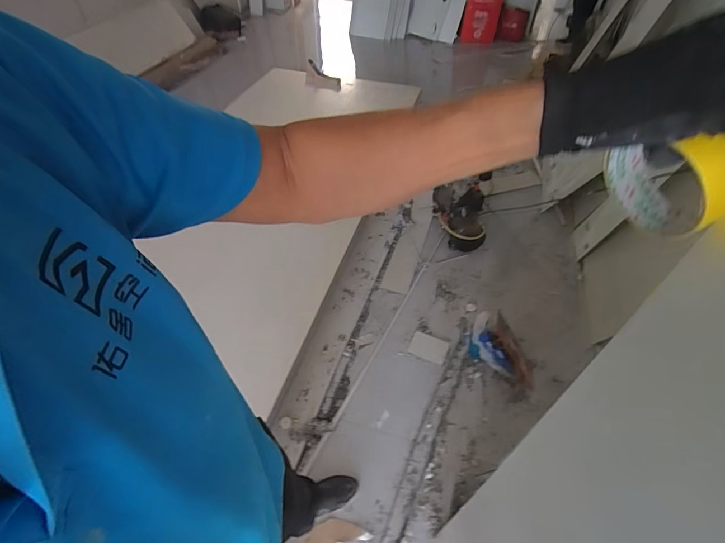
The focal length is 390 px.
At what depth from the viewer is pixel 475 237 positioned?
1833mm

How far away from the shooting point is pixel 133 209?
232 mm

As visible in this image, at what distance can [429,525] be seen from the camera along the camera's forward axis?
119.2cm

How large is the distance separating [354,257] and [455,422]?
3.070 ft

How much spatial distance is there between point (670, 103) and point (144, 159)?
0.995 ft

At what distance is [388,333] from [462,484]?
25.72 inches

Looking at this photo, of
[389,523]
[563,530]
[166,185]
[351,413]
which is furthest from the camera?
[351,413]

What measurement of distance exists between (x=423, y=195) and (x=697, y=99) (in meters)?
2.196

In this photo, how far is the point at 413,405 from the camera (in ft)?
4.845

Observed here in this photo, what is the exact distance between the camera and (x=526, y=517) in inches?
42.91

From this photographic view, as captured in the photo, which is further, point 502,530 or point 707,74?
point 502,530

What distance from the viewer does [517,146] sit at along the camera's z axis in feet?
0.873

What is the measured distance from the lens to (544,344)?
5.322 feet

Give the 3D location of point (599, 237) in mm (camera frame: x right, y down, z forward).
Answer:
(1145, -166, 1889)

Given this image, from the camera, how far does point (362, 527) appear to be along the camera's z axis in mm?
1197

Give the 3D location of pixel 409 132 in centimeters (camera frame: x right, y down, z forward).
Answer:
(3.5, -10.2, 28.5)

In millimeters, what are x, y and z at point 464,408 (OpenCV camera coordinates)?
(380, 512, 1463)

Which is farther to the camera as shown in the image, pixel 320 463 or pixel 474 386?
pixel 474 386

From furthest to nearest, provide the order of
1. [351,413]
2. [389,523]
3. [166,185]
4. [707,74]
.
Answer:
1. [351,413]
2. [389,523]
3. [166,185]
4. [707,74]

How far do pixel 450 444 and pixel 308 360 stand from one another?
0.615 metres

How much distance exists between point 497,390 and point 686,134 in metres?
1.427

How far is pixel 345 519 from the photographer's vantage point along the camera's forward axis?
1205 mm

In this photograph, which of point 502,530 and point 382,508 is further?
point 382,508
